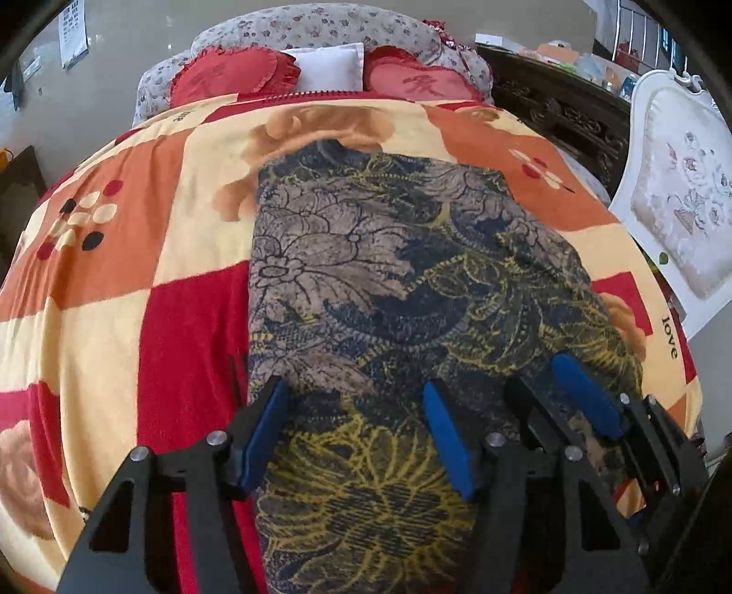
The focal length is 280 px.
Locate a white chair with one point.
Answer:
[676,219]

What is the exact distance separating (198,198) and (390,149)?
193 millimetres

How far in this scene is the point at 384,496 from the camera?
83 millimetres

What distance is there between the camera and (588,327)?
118mm

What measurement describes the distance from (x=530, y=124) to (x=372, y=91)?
0.69m

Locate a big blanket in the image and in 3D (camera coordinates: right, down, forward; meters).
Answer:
[119, 273], at (-0.196, -0.031, 0.171)

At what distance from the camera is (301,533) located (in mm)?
75

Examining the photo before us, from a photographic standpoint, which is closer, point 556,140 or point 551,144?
point 551,144

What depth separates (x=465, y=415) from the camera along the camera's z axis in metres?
0.09

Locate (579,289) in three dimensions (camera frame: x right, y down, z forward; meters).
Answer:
(0.137, -0.014, 0.129)

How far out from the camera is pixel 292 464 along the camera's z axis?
9.2 centimetres

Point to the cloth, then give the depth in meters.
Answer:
[379, 283], 0.140 meters

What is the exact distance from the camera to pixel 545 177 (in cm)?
29.5

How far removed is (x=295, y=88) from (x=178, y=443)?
77.7 cm

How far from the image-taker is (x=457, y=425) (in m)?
0.08

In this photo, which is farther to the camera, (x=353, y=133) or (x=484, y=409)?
(x=353, y=133)

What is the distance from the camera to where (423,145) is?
0.25 metres

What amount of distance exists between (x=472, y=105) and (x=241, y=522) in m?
0.71

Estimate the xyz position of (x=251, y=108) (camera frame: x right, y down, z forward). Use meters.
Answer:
(-0.143, -0.285, 0.295)

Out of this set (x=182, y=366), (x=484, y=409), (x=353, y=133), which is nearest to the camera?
(x=484, y=409)
